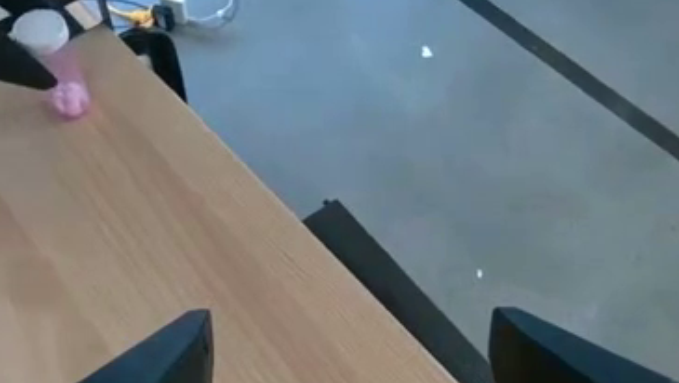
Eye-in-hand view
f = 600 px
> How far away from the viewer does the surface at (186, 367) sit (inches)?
Approximately 3.3 in.
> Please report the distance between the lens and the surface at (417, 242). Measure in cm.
Approximately 149.8 cm.
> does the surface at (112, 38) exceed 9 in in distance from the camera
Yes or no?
Yes.
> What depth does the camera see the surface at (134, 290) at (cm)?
Approximately 29.8 cm.
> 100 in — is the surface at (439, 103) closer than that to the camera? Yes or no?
Yes.
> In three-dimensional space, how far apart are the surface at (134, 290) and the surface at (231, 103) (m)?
Approximately 1.425 m.
